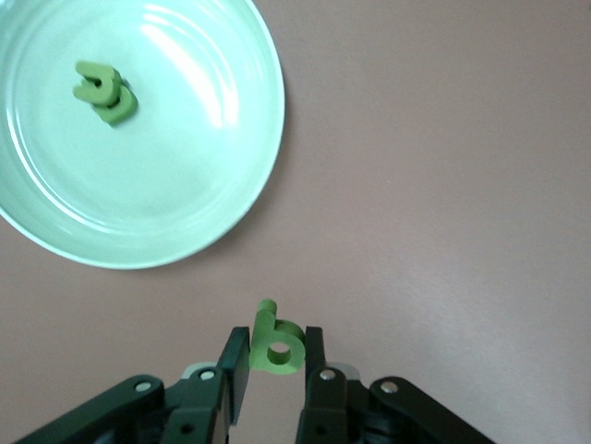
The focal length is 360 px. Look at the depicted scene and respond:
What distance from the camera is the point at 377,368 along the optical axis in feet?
0.853

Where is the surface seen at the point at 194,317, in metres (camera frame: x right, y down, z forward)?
(-0.074, 0.065, 0.254)

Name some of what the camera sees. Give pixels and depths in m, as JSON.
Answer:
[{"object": "green plate", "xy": [235, 176], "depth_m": 0.235}]

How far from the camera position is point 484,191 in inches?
9.73

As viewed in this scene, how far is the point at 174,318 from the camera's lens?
0.253 metres

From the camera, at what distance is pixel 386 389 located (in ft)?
0.355

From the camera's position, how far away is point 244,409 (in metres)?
0.262

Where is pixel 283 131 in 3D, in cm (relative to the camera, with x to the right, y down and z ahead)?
(-1.0, -6.3, 24.1)

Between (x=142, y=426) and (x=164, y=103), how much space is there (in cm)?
19.6

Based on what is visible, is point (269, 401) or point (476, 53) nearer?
point (476, 53)

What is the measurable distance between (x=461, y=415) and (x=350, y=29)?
286mm

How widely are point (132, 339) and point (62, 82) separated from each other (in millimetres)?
180

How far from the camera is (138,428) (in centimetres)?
10.5

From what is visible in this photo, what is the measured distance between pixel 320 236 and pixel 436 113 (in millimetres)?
114

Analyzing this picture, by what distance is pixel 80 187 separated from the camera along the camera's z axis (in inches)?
9.40

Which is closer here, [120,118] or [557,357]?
[120,118]

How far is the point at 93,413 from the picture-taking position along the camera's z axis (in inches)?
3.83
